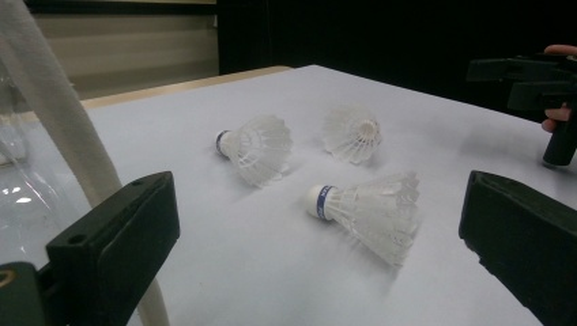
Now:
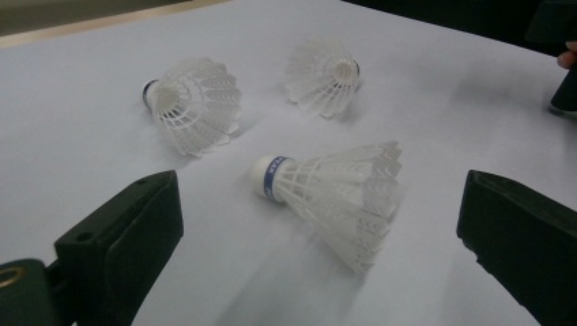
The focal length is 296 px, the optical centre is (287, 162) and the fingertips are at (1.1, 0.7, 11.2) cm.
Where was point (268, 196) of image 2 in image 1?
[319, 214]
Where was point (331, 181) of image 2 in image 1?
[368, 201]
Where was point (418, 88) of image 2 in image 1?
[429, 145]
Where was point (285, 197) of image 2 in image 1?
[333, 215]
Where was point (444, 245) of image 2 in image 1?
[457, 256]
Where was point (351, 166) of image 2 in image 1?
[382, 192]
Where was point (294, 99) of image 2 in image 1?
[329, 150]
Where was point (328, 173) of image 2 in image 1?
[366, 195]
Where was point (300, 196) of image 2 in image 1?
[346, 211]
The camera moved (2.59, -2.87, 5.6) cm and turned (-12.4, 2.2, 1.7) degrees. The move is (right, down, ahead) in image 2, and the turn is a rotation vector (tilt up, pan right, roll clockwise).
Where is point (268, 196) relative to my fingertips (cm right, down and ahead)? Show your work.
Same point in image 1: (319, 214)
Lens distortion: small
With the camera's turn undone = (319, 214) rotated by (12.4, -2.2, -1.7) degrees = (308, 149)
Parallax in y = 149 - 196 = -47 px
Pixels from centre = 149 - 162 = -13 px
Depth = (focal length · move down - pixels from centre · move ahead) / parallax = (296 · (-2.87) - (-13) · 5.6) / (-47) = (-849.52 - (-72.8)) / (-47) = -776.72 / (-47) = 16.5 cm
Right of the camera = (x - centre x) · depth / focal length = (268 - 287) · 16.5 / 296 = -1.1 cm
Down from the camera = (y - centre y) · depth / focal length = (196 - 162) · 16.5 / 296 = 1.9 cm
From the fingertips = (right, down, depth) - fingertips = (-1.1, 1.9, 16.5) - (1.1, 0.7, 11.2) = (-2.2, 1.2, 5.3) cm
Between the fingers? no
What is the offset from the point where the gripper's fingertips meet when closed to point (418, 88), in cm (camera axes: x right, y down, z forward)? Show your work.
Same point in image 1: (429, 145)
Lens distortion: small
With the camera's turn undone = (429, 145) rotated by (12.4, -2.2, -1.7) degrees = (419, 76)
Parallax in y = 76 - 88 = -12 px
Pixels from centre = 76 - 162 = -86 px
Depth = (focal length · move down - pixels from centre · move ahead) / parallax = (296 · (-2.87) - (-86) · 5.6) / (-12) = (-849.52 - (-481.6)) / (-12) = -367.92 / (-12) = 30.7 cm
Right of the camera = (x - centre x) · depth / focal length = (418 - 287) · 30.7 / 296 = 13.6 cm
Down from the camera = (y - centre y) · depth / focal length = (88 - 162) · 30.7 / 296 = -7.7 cm
From the fingertips = (right, down, depth) - fingertips = (13.6, -7.7, 30.7) - (1.1, 0.7, 11.2) = (12.5, -8.4, 19.5) cm
Between the fingers? no
